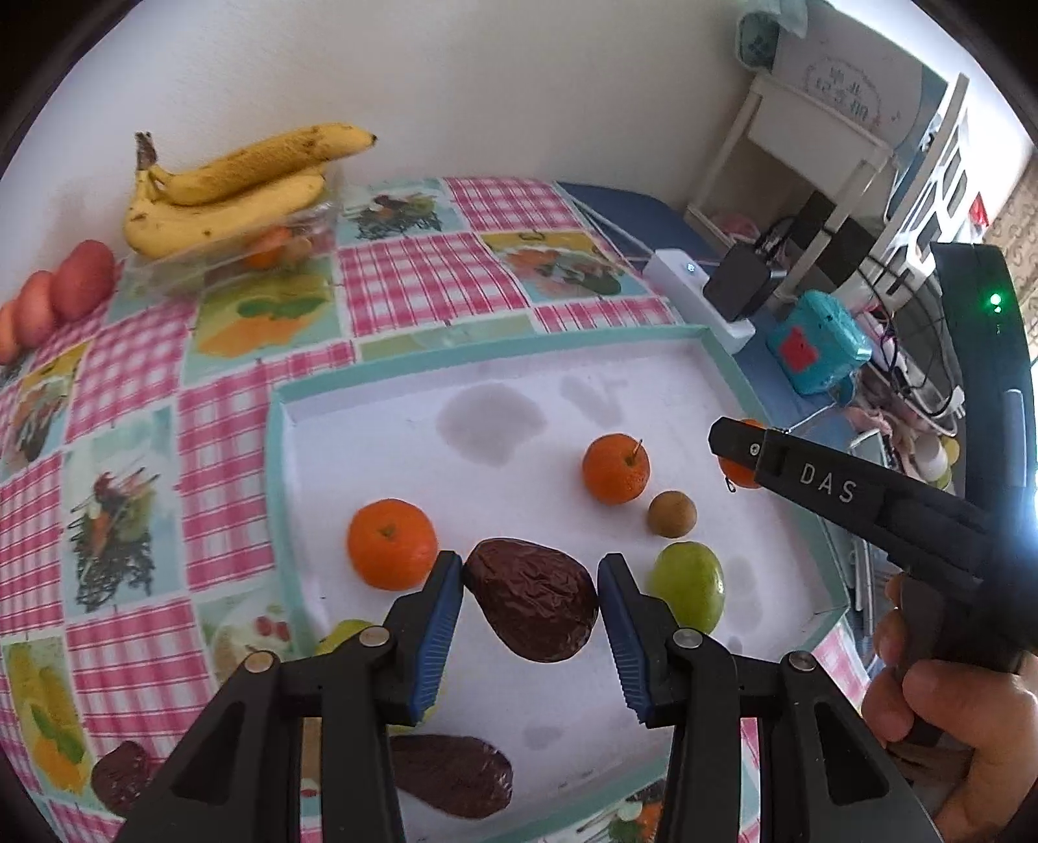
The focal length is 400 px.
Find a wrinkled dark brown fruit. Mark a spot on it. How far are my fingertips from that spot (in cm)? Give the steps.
Where the fingertips would meet: at (524, 560), depth ≈ 13.1 cm
Wrinkled dark brown fruit: at (532, 600), depth ≈ 10.3 cm
Forward = object depth − fingertip depth = 10.3 − 13.1 = -2.8 cm
Right of the fingertips ≈ 0.2 cm
Down from the fingertips ≈ 0.4 cm
Total distance = √(forward² + right² + down²) = √((-2.8)² + 0.2² + 0.4²) = 2.8 cm
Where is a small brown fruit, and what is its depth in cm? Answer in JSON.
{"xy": [672, 513], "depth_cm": 19.9}
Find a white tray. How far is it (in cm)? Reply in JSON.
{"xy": [362, 453], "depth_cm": 19.6}
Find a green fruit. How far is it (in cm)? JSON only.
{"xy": [690, 587], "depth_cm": 17.0}
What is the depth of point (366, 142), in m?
0.224
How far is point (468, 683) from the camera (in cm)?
15.7
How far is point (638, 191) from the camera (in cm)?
47.4
